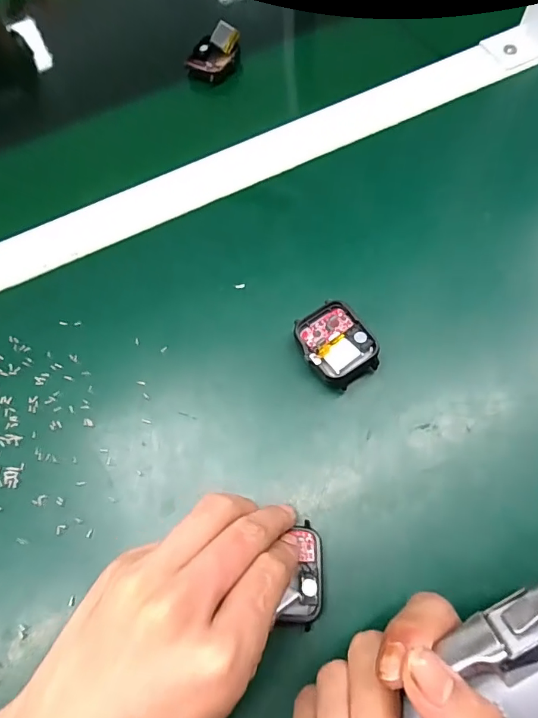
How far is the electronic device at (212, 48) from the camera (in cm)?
38.6
